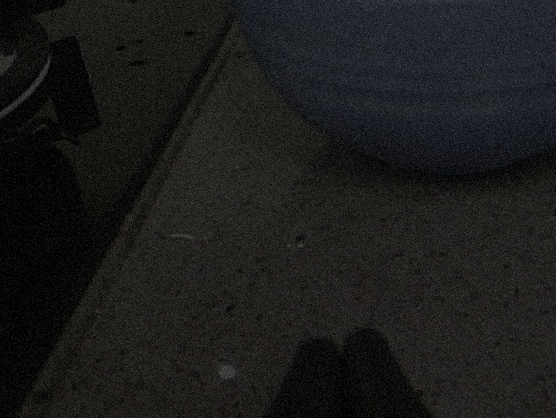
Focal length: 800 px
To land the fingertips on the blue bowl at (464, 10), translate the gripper 0.029 m to the right, 0.041 m up and 0.090 m forward.
